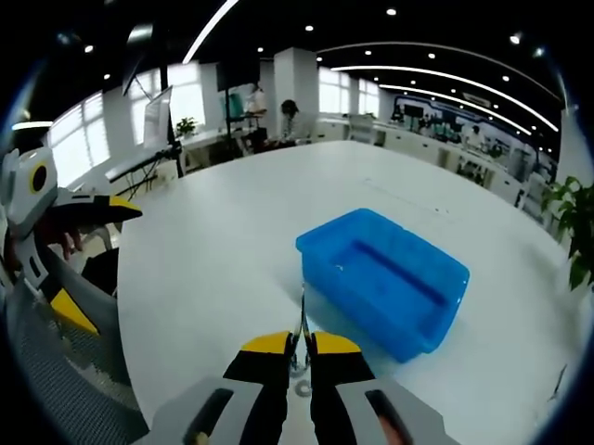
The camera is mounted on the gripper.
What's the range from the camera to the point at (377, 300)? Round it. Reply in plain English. From where the picture was taken, the point at (377, 300) is about 19 centimeters away.
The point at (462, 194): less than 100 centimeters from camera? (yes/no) Yes.
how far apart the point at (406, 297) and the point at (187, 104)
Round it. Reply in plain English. Measured in 3D, the distance from the point at (406, 297) to the point at (187, 104) is 470 centimeters.
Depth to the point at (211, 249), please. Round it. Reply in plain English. The camera is separated from the point at (211, 249) by 27 centimeters.
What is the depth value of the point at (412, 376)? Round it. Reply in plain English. The scene depth at the point at (412, 376) is 12 centimeters.
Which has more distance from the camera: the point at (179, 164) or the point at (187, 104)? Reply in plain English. Of the point at (187, 104) and the point at (179, 164), the more remote from the camera is the point at (187, 104).
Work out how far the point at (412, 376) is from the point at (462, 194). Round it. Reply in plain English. The vector from the point at (412, 376) to the point at (462, 194) has a length of 61 centimeters.
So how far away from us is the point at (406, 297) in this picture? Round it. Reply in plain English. The estimated depth of the point at (406, 297) from the camera is 19 centimeters.
